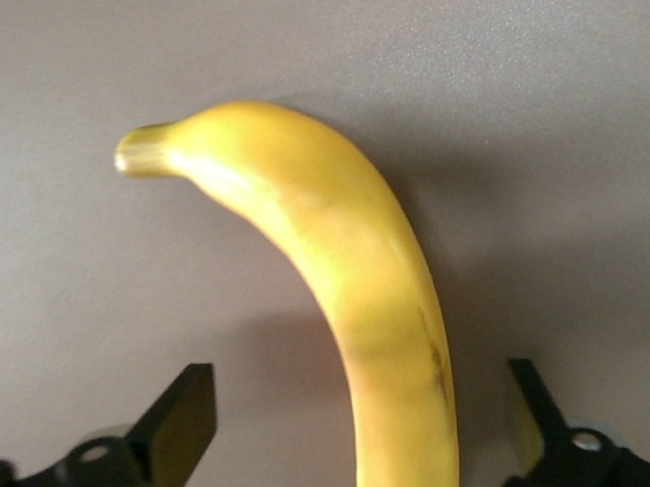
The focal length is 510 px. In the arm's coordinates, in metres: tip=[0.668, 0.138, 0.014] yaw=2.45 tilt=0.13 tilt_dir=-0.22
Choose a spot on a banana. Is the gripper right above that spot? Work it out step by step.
Banana: at (364, 269)
Spot straight below the gripper: (362, 374)
Gap right in the picture ≈ 0.003 m
Gap up in the picture ≈ 0.036 m
Picture right, in the arm's axes = (cos(yaw), sin(yaw)) = (cos(2.45), sin(2.45)) = (-0.770, 0.638)
Picture up, in the arm's axes = (-sin(yaw), cos(yaw)) = (-0.638, -0.770)
Move = gap right × picture right + gap up × picture up = 0.003 × (-0.770, 0.638) + 0.036 × (-0.638, -0.770) = (-0.025, -0.026) m
Target = tip + move = (0.668, 0.138) + (-0.025, -0.026) = (0.643, 0.112) m
Distance to move = √((-0.025)² + (-0.026)²) = 0.036 m
Lined up (within 0.02 m)? 0.036 ≥ 0.02, so no
